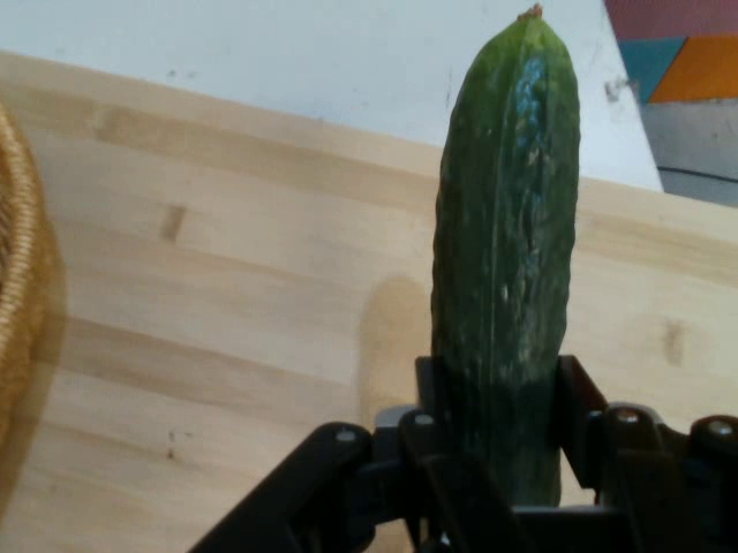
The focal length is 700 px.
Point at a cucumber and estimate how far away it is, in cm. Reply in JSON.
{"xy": [505, 202], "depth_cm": 15.6}
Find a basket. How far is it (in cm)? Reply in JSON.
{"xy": [27, 252], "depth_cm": 26.3}
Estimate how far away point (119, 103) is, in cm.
40.0
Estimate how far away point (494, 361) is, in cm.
16.2
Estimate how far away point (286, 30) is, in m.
0.434
